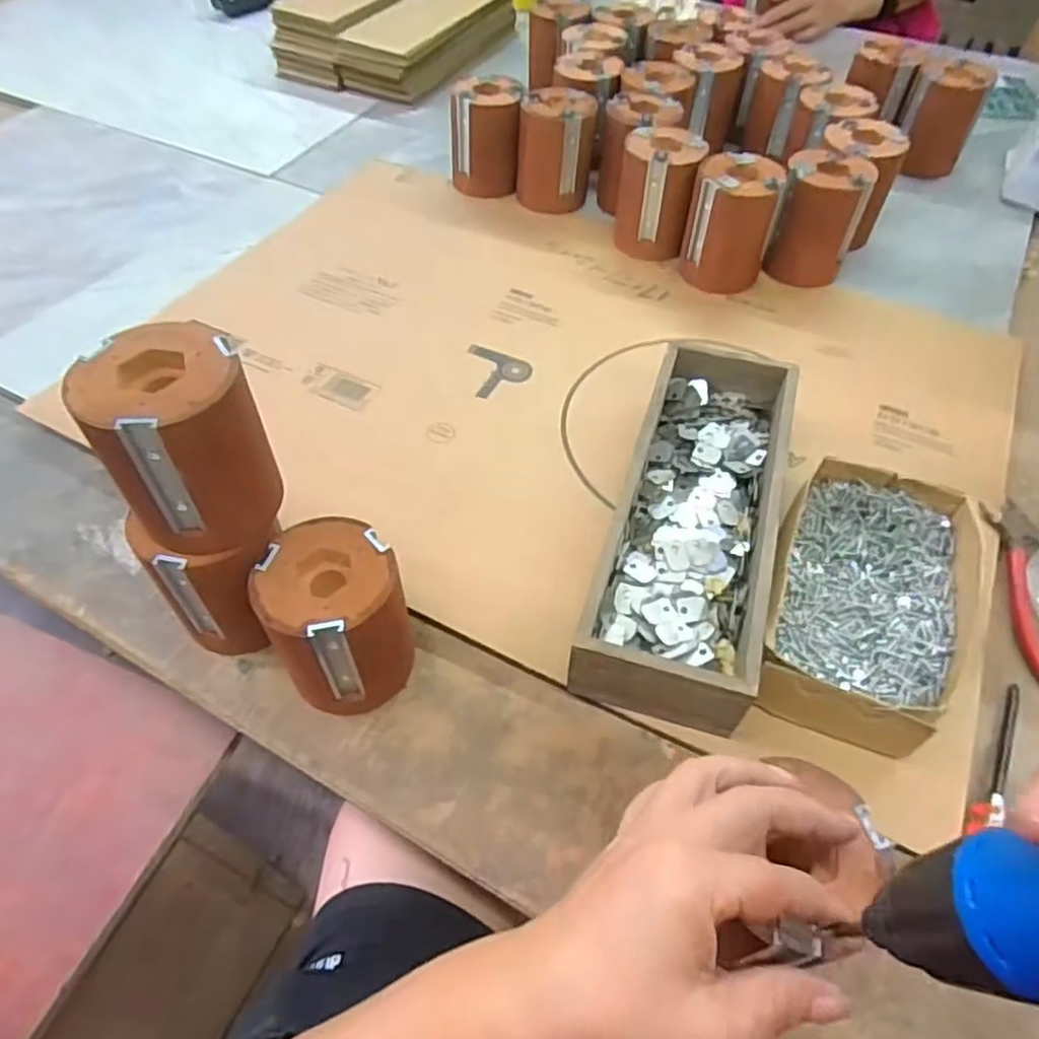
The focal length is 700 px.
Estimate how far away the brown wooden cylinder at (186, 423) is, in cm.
37.3
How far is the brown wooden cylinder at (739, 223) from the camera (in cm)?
65.9
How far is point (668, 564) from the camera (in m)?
0.45
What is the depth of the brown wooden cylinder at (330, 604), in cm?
42.1
